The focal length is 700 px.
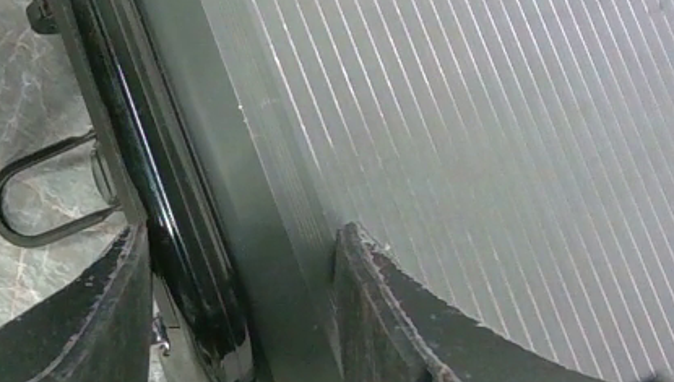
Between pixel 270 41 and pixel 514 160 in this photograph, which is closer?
pixel 270 41

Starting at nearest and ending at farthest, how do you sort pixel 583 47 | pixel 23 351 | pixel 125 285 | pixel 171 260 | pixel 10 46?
1. pixel 23 351
2. pixel 125 285
3. pixel 171 260
4. pixel 583 47
5. pixel 10 46

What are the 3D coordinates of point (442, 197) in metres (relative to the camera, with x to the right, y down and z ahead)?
(0.024, 0.001, 0.164)

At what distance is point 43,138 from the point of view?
0.737 feet

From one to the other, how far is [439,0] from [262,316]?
0.085 metres

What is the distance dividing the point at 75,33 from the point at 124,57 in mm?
13

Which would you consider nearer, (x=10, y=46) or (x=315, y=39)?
(x=315, y=39)

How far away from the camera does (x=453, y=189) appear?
0.166 meters

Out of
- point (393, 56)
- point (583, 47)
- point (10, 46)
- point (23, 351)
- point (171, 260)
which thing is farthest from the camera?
point (10, 46)

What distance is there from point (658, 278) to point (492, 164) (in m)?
0.053

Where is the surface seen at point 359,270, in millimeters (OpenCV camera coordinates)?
(3, 13, 114)

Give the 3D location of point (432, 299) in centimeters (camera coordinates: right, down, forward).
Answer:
(1.3, 1.5, 10.3)

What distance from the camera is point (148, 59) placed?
14.3 centimetres

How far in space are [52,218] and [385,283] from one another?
0.502ft

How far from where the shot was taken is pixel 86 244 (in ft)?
0.742

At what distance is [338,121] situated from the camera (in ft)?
0.508

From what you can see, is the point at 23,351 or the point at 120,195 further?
the point at 120,195

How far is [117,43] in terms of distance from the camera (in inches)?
5.52

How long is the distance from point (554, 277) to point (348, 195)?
0.183ft

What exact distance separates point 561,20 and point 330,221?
0.273 ft

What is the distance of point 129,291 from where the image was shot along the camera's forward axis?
0.332 ft

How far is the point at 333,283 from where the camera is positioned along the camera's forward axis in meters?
0.150

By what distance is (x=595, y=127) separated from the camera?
0.184m
